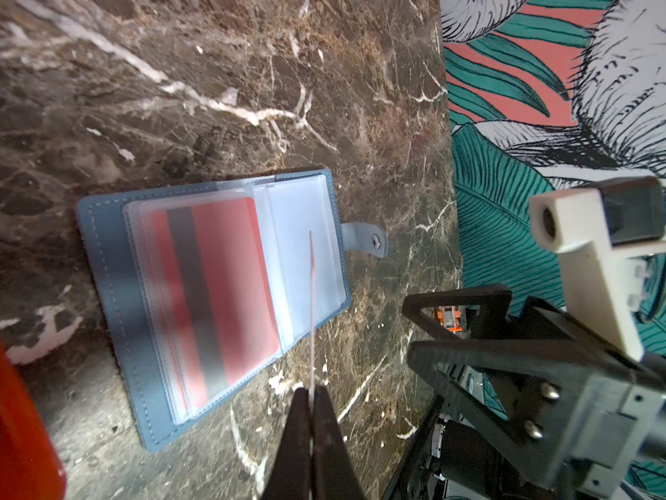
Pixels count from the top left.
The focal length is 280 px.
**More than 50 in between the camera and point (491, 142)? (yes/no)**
no

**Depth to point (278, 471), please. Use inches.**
approx. 2.4 in

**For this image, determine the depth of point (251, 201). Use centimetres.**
approx. 15.0 cm

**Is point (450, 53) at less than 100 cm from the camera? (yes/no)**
yes

